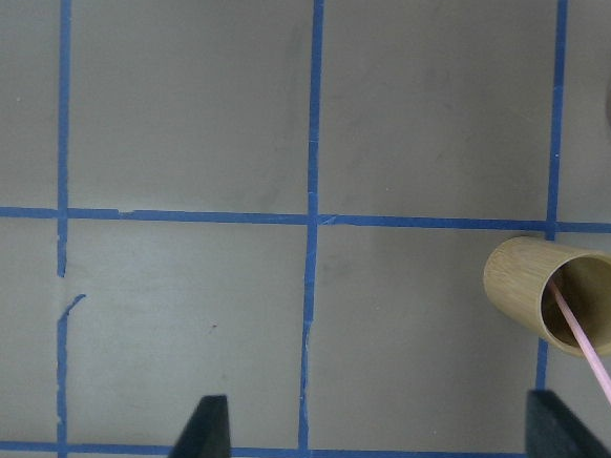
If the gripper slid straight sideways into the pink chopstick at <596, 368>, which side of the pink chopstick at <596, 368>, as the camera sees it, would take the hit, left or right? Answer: left
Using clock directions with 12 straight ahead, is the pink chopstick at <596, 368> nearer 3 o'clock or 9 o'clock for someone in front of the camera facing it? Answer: 9 o'clock
